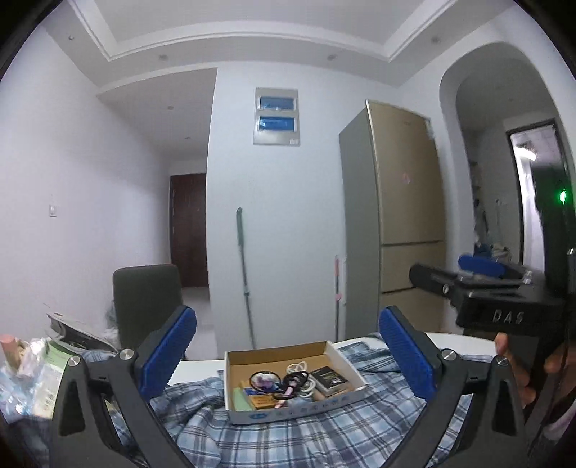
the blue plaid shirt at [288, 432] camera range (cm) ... 24.6
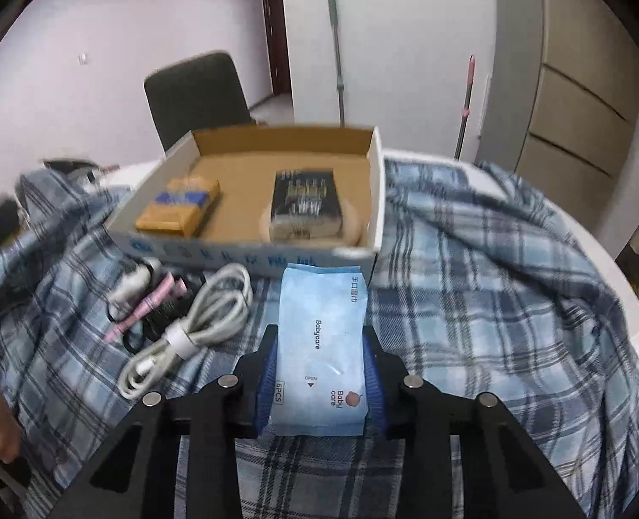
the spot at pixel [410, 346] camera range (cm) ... 13.9
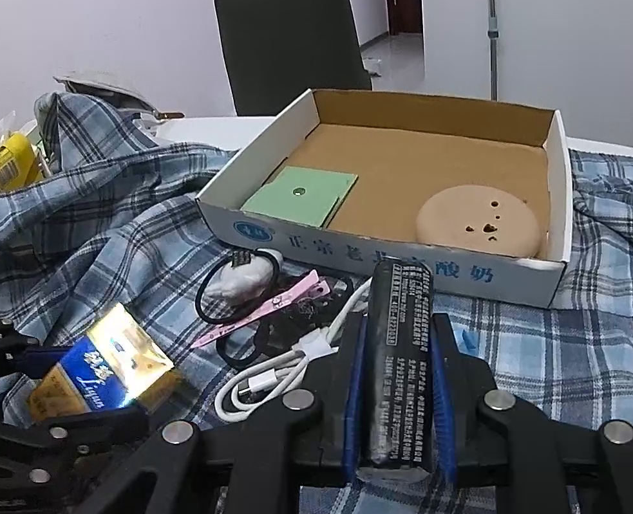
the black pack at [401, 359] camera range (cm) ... 9.9
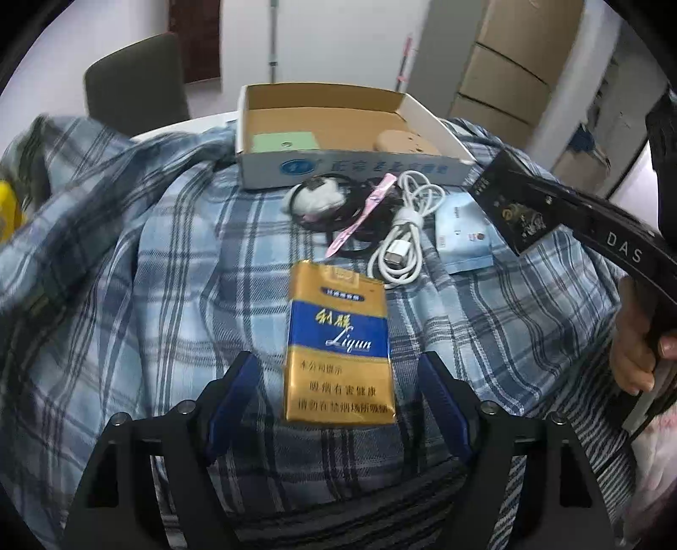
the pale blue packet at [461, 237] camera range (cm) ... 17.3
